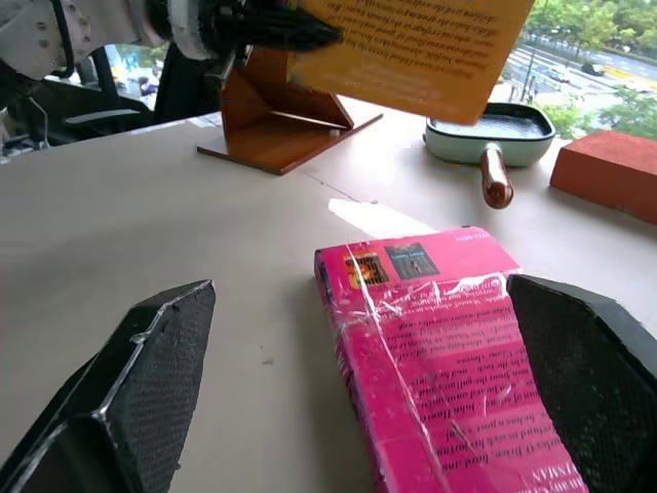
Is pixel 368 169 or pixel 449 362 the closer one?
pixel 449 362

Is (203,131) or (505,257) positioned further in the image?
(203,131)

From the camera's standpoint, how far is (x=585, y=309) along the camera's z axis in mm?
72

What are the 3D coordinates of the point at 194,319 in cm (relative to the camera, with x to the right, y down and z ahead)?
(-2.8, 1.6, 8.8)

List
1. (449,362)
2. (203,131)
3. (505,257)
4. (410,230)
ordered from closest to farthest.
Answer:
(449,362) < (505,257) < (410,230) < (203,131)

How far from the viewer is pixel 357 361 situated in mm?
226

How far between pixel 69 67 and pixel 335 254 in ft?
0.764

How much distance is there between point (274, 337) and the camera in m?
0.278

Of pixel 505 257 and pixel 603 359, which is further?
pixel 505 257

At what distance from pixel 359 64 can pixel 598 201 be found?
306 millimetres

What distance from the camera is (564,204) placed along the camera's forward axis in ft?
1.382

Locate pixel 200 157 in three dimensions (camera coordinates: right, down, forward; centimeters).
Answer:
(-16.6, -12.0, 54.7)

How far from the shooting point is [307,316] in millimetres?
294

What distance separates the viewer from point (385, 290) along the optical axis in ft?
0.895

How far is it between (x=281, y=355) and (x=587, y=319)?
215 millimetres

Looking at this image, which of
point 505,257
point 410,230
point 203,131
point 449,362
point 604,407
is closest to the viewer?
point 604,407

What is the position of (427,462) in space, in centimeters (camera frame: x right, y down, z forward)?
(4.7, 9.8, 18.1)

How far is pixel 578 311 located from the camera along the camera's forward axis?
0.242 feet

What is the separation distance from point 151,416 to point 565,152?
0.475m

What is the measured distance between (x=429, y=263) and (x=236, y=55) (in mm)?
211

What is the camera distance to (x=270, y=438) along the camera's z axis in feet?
0.712

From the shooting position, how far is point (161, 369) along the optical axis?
71 millimetres
